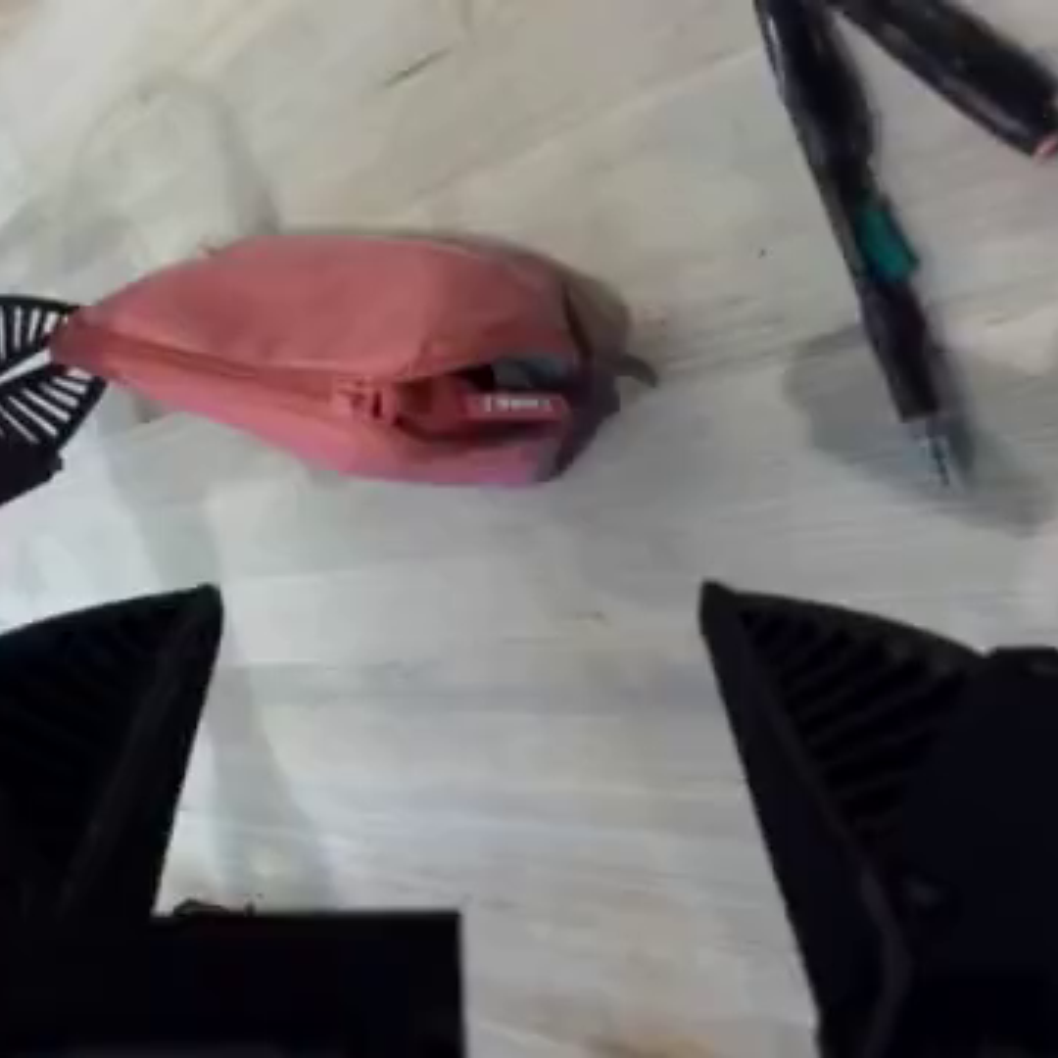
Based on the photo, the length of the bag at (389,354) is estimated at 212 millimetres.
